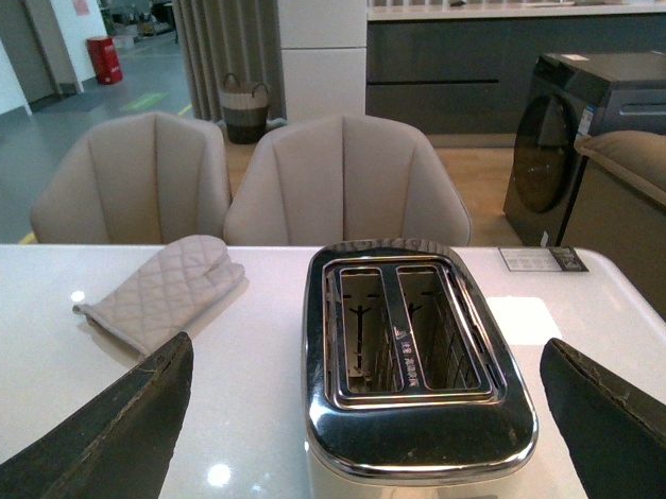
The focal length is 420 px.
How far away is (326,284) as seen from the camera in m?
0.388

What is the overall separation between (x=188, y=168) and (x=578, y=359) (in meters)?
0.957

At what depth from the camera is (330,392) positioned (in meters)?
0.284

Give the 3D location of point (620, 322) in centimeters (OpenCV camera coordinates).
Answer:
(42.1, 10.7, 61.3)

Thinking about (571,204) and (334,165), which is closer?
(334,165)

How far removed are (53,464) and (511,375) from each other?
289 mm

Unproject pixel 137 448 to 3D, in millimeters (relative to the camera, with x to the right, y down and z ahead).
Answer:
(-35, 36, 75)

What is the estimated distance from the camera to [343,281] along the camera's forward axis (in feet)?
1.327

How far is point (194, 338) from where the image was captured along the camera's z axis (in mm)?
590

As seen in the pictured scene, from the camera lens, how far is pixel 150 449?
0.079m

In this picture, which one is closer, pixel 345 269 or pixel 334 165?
pixel 345 269

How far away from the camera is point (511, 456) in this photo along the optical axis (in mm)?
244

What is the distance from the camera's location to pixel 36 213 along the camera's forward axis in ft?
3.054

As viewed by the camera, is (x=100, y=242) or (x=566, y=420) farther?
(x=100, y=242)

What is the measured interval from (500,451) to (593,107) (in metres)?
1.720

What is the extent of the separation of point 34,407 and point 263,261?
389mm

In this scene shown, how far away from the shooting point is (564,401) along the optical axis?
9.1cm

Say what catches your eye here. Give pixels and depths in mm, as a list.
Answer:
- boxy white toaster (416, 447): 248 mm
